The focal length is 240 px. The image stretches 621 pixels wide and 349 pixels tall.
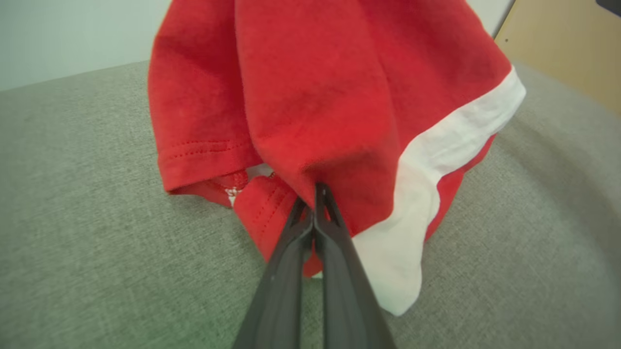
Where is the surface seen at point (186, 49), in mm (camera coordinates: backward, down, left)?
(-103, -52, 53)

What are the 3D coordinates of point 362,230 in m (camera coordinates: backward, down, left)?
(-0.109, 0.029, -0.025)

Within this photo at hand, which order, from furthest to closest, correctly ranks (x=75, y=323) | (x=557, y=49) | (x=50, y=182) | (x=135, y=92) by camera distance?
(x=557, y=49)
(x=135, y=92)
(x=50, y=182)
(x=75, y=323)

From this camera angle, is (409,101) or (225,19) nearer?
(225,19)

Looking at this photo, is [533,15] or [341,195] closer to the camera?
[341,195]

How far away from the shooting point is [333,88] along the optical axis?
97 millimetres

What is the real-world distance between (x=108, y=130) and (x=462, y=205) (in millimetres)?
248

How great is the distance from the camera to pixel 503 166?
0.632 ft

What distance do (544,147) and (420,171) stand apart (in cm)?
19.7

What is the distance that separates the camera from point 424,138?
0.140m

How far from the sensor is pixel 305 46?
94 mm

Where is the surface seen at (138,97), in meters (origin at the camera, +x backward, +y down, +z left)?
(-0.199, -0.060, 0.143)

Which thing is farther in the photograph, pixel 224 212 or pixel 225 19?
pixel 224 212

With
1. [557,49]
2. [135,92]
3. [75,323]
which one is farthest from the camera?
[557,49]

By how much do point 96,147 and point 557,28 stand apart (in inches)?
51.02

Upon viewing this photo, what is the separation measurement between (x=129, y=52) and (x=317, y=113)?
1.428 ft

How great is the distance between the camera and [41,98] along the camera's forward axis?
19.3cm

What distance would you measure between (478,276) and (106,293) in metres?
0.181

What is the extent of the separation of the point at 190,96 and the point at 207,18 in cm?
3.4

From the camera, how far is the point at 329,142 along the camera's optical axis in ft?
0.313

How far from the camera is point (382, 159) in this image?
0.100 m

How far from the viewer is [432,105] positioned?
0.136m

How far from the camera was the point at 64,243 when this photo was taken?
0.106 m
